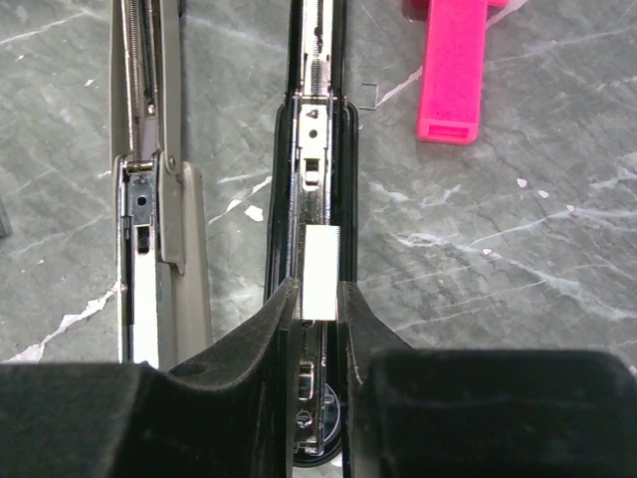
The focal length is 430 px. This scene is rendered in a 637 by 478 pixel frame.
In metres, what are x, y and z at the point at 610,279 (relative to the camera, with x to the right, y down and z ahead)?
(0.128, 0.018, 0.182)

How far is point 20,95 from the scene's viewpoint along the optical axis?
0.707 ft

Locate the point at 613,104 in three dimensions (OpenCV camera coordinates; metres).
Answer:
(0.136, -0.062, 0.190)

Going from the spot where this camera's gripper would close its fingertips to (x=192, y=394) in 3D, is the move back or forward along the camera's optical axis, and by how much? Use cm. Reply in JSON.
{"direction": "back", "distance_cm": 10.5}

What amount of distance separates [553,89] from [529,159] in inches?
1.43

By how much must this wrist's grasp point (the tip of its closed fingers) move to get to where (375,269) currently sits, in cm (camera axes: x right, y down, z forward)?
(2.4, -0.4, 4.2)

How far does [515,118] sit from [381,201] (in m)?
0.07

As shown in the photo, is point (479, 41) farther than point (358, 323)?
Yes

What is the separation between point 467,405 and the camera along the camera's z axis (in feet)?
0.10

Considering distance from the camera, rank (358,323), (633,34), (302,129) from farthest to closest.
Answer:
(633,34)
(302,129)
(358,323)

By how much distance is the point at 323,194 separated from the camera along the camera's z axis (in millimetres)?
169

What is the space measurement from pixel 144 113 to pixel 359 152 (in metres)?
0.09

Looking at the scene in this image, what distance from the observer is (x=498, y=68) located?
0.20m

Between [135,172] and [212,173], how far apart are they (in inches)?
1.37

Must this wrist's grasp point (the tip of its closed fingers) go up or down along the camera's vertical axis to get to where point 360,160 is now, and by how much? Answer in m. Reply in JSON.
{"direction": "up", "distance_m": 0.054}

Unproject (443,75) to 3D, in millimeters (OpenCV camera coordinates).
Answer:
(54, -71, 183)

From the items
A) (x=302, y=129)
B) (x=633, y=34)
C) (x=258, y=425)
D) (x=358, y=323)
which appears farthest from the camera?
(x=633, y=34)

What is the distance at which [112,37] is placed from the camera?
0.19 meters

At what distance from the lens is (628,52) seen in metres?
0.19

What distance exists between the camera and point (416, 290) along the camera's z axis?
0.19 metres

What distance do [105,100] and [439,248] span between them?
174 millimetres

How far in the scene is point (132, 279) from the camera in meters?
0.17

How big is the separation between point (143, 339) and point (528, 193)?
17.2cm

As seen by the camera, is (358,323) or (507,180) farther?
(507,180)

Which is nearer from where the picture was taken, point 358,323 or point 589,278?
point 358,323

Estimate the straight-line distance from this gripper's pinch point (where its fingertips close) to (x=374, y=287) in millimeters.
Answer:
47

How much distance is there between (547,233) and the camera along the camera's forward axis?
186 mm
